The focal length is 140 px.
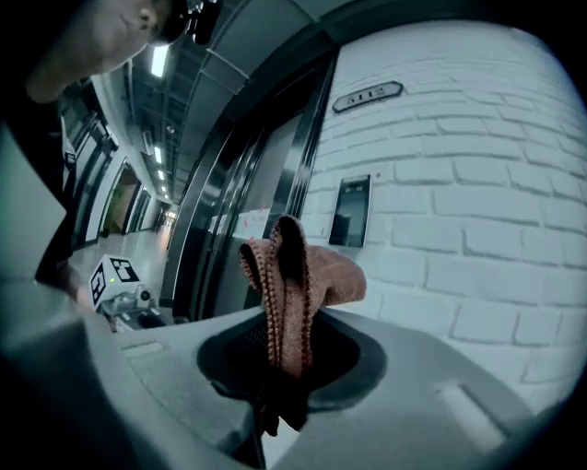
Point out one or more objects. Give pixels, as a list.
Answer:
- small plate [369,95]
- reddish cloth [311,275]

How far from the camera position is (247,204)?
1.094m

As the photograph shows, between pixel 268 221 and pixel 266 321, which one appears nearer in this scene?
pixel 266 321

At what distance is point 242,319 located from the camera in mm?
75

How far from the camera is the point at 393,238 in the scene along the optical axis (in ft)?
0.727

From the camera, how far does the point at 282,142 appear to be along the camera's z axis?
39.79 inches

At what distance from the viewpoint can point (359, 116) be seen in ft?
1.107

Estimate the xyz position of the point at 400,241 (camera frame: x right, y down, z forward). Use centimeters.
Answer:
(19.0, 1.3, 21.1)

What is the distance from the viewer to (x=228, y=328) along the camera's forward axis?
0.203 ft

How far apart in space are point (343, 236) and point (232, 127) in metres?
2.925

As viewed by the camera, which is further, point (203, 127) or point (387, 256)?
point (203, 127)

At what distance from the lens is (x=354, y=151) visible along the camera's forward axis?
324 millimetres

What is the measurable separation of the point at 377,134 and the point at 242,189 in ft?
3.689

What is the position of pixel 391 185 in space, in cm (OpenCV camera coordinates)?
(20.2, -10.2, 24.4)

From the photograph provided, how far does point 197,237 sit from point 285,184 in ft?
6.268

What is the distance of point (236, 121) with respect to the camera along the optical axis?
6.712 ft

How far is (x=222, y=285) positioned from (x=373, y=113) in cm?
132.3

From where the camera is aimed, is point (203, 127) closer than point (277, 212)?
No
